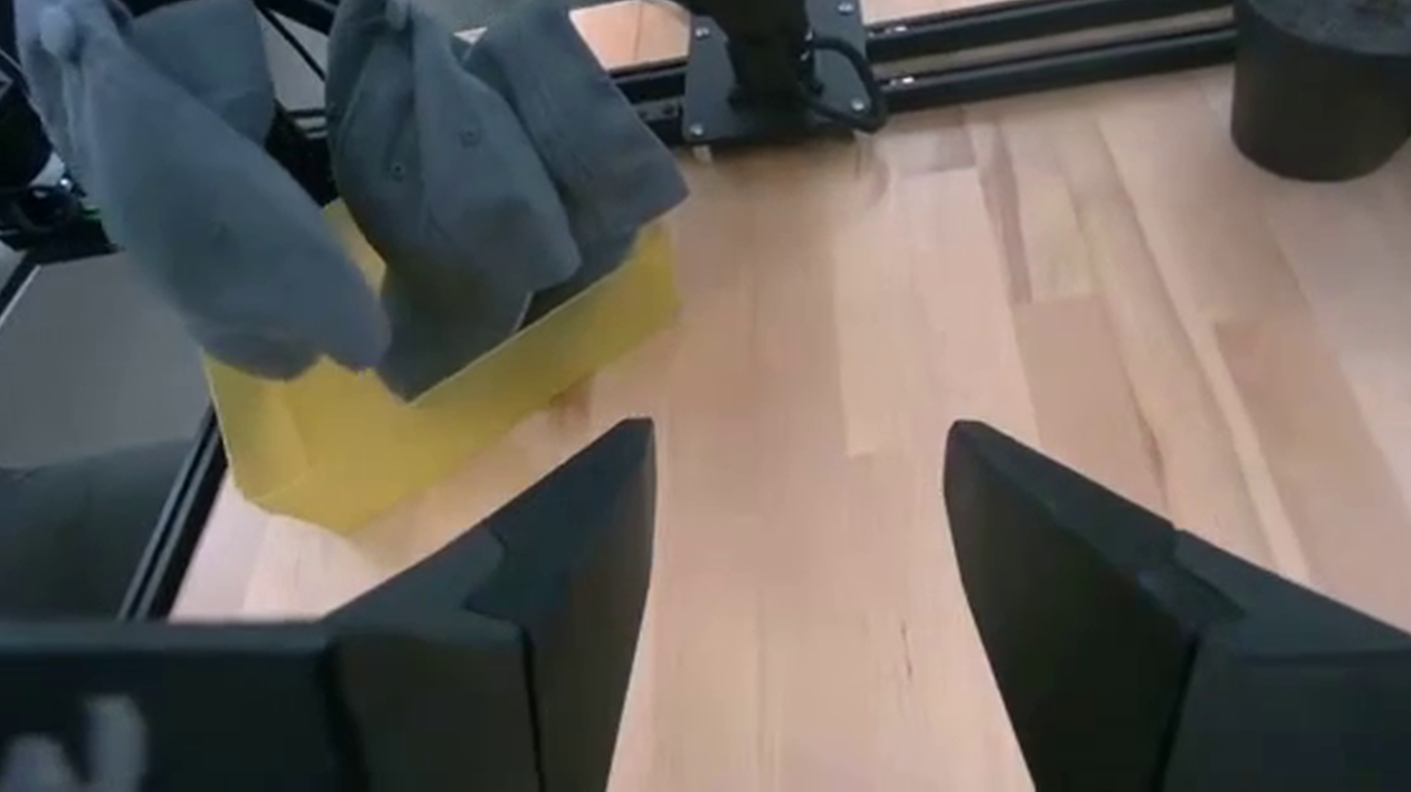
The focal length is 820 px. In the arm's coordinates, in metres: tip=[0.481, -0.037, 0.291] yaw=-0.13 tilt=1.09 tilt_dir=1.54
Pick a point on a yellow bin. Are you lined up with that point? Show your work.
Yellow bin: pixel (427, 399)
Spot straight below the gripper: below the picture
Offset right in the picture: about -0.211 m
Offset up in the picture: about 0.191 m
Picture right, in the arm's axes = (cos(yaw), sin(yaw)) = (cos(-0.13), sin(-0.13)) = (0.992, -0.130)
Picture up, in the arm's axes = (-sin(yaw), cos(yaw)) = (0.130, 0.992)
Move = offset right * picture right + offset up * picture up = -0.211 * (0.992, -0.130) + 0.191 * (0.130, 0.992) = (-0.184, 0.217) m
New position = tip + move = (0.481, -0.037) + (-0.184, 0.217) = (0.297, 0.180) m
Distance to move = sqrt((-0.184)^2 + 0.217^2) = 0.285 m
Lined up (within 0.02 m)? 0.285 >= 0.02, so no
